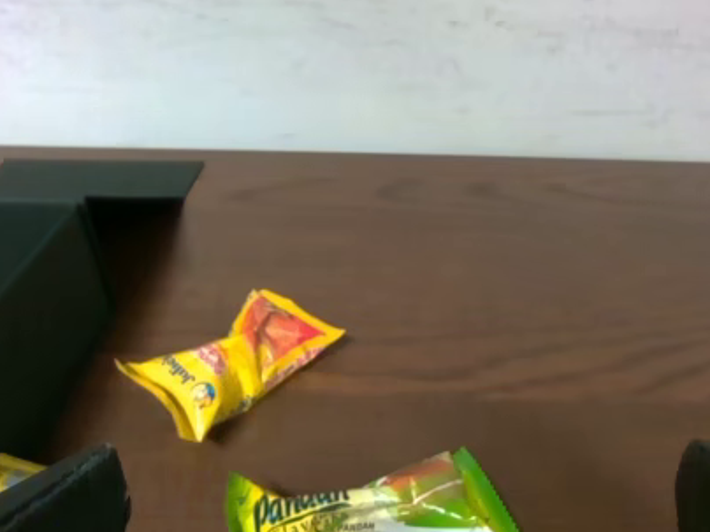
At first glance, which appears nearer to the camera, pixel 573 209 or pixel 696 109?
pixel 573 209

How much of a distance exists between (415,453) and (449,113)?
0.40 m

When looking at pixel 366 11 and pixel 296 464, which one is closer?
pixel 296 464

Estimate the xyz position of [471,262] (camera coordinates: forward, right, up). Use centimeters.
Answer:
(43.5, 9.1, 0.2)

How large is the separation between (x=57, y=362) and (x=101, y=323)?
0.181 ft

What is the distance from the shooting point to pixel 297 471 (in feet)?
0.93

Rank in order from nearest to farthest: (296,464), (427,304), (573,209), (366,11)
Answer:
(296,464), (427,304), (573,209), (366,11)

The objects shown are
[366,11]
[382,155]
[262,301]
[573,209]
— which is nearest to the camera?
[262,301]

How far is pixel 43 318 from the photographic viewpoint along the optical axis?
309 millimetres

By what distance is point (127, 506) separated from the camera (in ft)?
0.33

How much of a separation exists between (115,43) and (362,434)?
0.48 meters

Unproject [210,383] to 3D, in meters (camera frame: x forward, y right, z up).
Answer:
(0.292, -0.072, -0.060)

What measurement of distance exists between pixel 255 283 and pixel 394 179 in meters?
0.20

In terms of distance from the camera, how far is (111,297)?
0.39 m

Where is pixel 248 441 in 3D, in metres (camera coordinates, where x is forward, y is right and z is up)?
(0.300, -0.055, -0.092)

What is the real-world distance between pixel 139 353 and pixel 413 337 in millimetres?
170

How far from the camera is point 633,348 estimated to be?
13.85 inches

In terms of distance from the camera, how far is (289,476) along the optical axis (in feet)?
0.92

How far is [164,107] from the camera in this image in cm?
61.5

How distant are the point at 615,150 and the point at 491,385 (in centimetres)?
39.1

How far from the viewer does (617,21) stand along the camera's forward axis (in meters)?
0.53

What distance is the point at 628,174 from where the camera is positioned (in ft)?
1.86

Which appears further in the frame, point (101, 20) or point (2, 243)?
point (101, 20)
